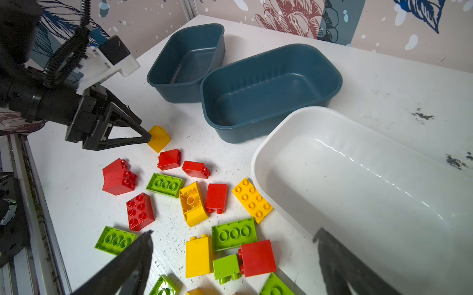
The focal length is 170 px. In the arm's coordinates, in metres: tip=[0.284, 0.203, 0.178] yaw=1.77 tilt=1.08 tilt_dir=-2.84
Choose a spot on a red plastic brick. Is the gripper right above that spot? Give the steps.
Red plastic brick: at (257, 255)
Going straight down, the gripper lands at: (255, 254)
Error right in the picture ~ 0.002 m
Error up in the picture ~ -0.001 m
Picture right, in the arm's axes = (cos(yaw), sin(yaw)) = (cos(1.77), sin(1.77)) = (-0.198, 0.980)
Picture up, in the arm's axes = (-sin(yaw), cos(yaw)) = (-0.980, -0.198)
Move = error right * picture right + error up * picture up = 0.002 * (-0.198, 0.980) + (-0.001) * (-0.980, -0.198) = (0.001, 0.002) m
Goal = tip + move = (0.284, 0.203) + (0.001, 0.002) = (0.285, 0.205) m
Length of the move = sqrt(0.001**2 + 0.002**2) = 0.002 m
Lined up (within 0.02 m)? 0.002 < 0.02, so yes
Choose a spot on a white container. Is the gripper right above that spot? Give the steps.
White container: at (342, 180)
Going straight down, the gripper lands at: (255, 254)
Error right in the picture ~ 0.138 m
Error up in the picture ~ 0.089 m
Picture right, in the arm's axes = (cos(yaw), sin(yaw)) = (cos(1.77), sin(1.77)) = (-0.198, 0.980)
Picture up, in the arm's axes = (-sin(yaw), cos(yaw)) = (-0.980, -0.198)
Move = error right * picture right + error up * picture up = 0.138 * (-0.198, 0.980) + 0.089 * (-0.980, -0.198) = (-0.115, 0.118) m
Goal = tip + move = (0.284, 0.203) + (-0.115, 0.118) = (0.169, 0.321) m
Length of the move = sqrt((-0.115)**2 + 0.118**2) = 0.165 m
Lined up (within 0.02 m)? 0.165 >= 0.02, so no
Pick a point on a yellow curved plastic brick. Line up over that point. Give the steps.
Yellow curved plastic brick: at (194, 212)
Going straight down, the gripper lands at: (255, 254)
Error right in the picture ~ -0.090 m
Error up in the picture ~ 0.054 m
Picture right, in the arm's axes = (cos(yaw), sin(yaw)) = (cos(1.77), sin(1.77)) = (-0.198, 0.980)
Picture up, in the arm's axes = (-sin(yaw), cos(yaw)) = (-0.980, -0.198)
Move = error right * picture right + error up * picture up = -0.090 * (-0.198, 0.980) + 0.054 * (-0.980, -0.198) = (-0.035, -0.099) m
Goal = tip + move = (0.284, 0.203) + (-0.035, -0.099) = (0.249, 0.104) m
Length of the move = sqrt((-0.035)**2 + (-0.099)**2) = 0.105 m
Lined up already (within 0.02 m)? 0.105 >= 0.02, so no
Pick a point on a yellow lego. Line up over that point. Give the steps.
Yellow lego: at (258, 207)
Going straight down, the gripper lands at: (255, 254)
Error right in the picture ~ 0.008 m
Error up in the picture ~ 0.058 m
Picture right, in the arm's axes = (cos(yaw), sin(yaw)) = (cos(1.77), sin(1.77)) = (-0.198, 0.980)
Picture up, in the arm's axes = (-sin(yaw), cos(yaw)) = (-0.980, -0.198)
Move = error right * picture right + error up * picture up = 0.008 * (-0.198, 0.980) + 0.058 * (-0.980, -0.198) = (-0.058, -0.004) m
Goal = tip + move = (0.284, 0.203) + (-0.058, -0.004) = (0.226, 0.199) m
Length of the move = sqrt((-0.058)**2 + (-0.004)**2) = 0.058 m
Lined up already (within 0.02 m)? 0.058 >= 0.02, so no
